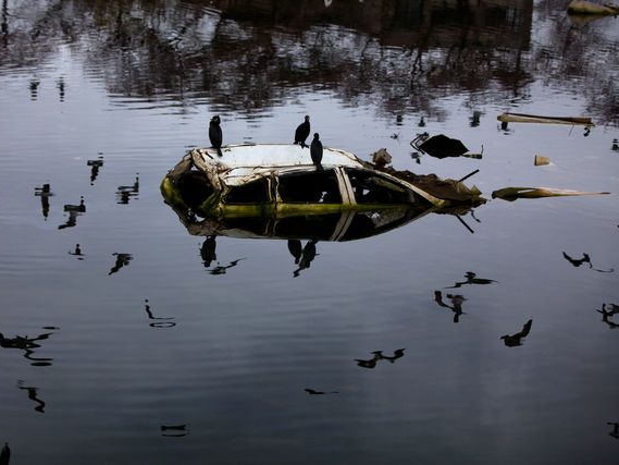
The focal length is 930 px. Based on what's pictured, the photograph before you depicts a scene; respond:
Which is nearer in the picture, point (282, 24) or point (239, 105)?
point (239, 105)

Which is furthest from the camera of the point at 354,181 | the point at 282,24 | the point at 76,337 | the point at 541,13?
the point at 541,13

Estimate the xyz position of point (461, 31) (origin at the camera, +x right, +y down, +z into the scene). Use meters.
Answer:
(8.78, -11.60, 53.41)

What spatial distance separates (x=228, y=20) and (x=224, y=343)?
3929 cm

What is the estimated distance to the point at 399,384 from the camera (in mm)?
12357

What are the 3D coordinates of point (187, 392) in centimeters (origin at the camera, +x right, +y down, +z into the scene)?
(-155, 203, 1175)

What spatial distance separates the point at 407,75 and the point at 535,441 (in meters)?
30.8

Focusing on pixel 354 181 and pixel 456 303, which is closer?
pixel 456 303

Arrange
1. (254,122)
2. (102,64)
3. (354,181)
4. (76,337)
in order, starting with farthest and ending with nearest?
(102,64) > (254,122) > (354,181) > (76,337)

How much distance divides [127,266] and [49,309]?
2414mm

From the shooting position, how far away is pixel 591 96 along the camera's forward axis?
122 feet

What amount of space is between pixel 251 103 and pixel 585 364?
67.3 ft

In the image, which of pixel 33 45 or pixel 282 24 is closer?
pixel 33 45

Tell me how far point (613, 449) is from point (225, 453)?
15.0ft

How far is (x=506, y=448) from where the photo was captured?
10861 millimetres

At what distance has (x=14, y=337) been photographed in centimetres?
1320

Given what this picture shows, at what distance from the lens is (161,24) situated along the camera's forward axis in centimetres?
4831

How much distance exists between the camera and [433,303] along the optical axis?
612 inches

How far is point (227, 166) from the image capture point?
18431mm

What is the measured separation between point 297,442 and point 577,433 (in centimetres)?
345

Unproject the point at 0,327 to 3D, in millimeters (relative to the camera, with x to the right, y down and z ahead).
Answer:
(-4518, 1384, 13528)

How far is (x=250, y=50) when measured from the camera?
141 ft

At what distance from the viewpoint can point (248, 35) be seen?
153ft
